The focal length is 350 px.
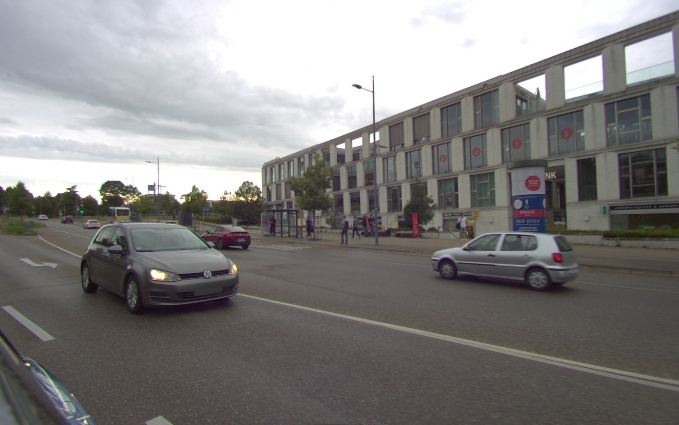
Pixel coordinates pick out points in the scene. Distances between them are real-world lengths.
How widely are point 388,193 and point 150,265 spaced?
42.7m

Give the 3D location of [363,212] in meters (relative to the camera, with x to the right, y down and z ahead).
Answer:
(4.24, 0.17, 51.04)

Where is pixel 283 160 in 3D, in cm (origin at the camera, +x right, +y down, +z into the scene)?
(-1038, -1017, 7258)

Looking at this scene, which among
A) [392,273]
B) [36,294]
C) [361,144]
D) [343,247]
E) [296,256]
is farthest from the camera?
[361,144]

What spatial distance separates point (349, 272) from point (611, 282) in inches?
279

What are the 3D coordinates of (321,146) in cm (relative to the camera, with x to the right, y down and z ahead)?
(-223, -1087, 6077)

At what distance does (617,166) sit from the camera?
87.0 ft

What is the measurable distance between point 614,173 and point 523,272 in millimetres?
24764

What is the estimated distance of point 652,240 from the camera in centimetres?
1684

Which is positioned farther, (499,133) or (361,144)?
(361,144)

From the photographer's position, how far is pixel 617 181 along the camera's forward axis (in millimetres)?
26499

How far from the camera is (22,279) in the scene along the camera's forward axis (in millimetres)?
9779

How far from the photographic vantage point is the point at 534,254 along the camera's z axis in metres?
8.51

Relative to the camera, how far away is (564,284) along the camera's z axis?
8.06 metres

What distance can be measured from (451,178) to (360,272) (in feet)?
97.9

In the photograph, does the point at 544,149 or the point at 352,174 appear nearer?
the point at 544,149

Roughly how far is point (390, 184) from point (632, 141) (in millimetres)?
24935

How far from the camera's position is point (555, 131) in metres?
30.3

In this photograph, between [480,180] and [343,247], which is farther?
[480,180]

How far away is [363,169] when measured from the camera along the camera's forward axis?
51.7 metres

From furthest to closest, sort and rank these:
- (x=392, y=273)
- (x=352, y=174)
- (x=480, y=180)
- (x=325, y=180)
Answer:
(x=352, y=174)
(x=480, y=180)
(x=325, y=180)
(x=392, y=273)

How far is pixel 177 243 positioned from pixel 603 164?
31.3 m

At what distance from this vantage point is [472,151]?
36.8m
